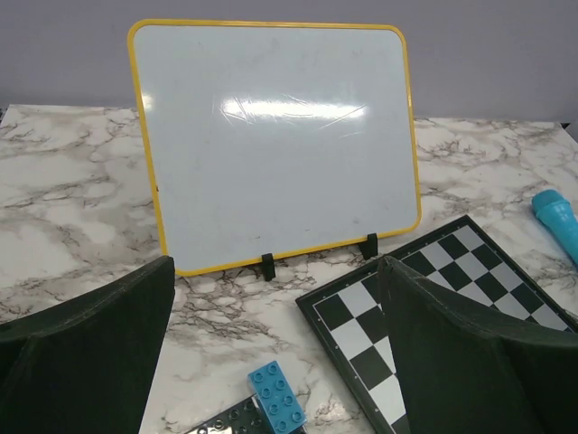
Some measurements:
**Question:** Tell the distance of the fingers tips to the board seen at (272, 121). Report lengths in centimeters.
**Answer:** 30.5 centimetres.

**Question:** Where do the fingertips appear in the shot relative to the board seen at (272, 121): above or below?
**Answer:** Below.

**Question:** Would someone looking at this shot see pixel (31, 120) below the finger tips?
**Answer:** No.

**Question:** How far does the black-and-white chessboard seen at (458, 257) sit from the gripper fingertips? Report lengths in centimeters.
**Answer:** 41.6 centimetres.

